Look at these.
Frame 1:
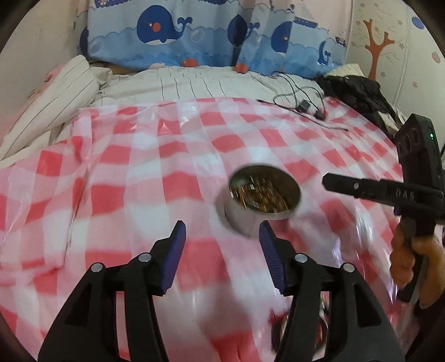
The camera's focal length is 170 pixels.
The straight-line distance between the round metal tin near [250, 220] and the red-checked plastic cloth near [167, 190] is 4.5 inches.
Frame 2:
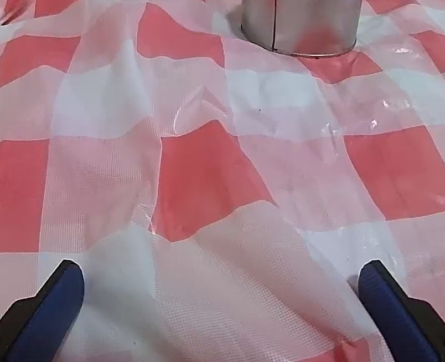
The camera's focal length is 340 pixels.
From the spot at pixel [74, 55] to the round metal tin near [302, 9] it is 6.1 inches.
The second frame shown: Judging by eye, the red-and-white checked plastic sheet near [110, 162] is 5.6 inches from the camera.
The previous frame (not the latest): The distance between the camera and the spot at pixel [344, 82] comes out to 21.5 inches.
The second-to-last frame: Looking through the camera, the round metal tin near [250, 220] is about 7.5 inches away.
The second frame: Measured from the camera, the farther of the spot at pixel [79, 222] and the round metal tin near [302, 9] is the round metal tin near [302, 9].
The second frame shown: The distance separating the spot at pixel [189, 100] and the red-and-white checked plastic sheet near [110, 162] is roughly 2.1 inches.
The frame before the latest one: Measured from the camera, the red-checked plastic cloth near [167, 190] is 8.6 inches away.
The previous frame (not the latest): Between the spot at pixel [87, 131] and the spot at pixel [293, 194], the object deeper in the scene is the spot at pixel [87, 131].
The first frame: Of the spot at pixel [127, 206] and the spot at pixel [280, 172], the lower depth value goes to the spot at pixel [127, 206].
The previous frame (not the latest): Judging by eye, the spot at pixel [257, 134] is 14.3 inches from the camera.
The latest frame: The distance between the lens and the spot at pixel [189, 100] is 6.7 inches.
